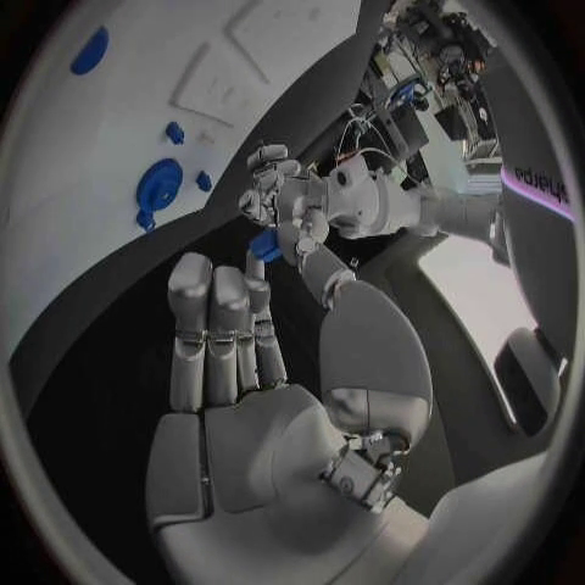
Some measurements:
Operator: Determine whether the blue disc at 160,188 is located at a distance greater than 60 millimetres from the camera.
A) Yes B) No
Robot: A) Yes
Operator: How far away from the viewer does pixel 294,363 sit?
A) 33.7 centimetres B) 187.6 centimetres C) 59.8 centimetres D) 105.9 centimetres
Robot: D) 105.9 centimetres
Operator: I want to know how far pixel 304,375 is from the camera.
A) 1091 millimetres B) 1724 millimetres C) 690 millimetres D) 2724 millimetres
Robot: A) 1091 millimetres
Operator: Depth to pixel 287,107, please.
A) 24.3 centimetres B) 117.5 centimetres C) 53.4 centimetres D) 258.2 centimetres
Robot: A) 24.3 centimetres
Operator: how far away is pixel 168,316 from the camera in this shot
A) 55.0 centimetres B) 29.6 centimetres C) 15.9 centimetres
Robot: A) 55.0 centimetres
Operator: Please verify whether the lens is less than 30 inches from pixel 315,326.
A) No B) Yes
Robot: A) No
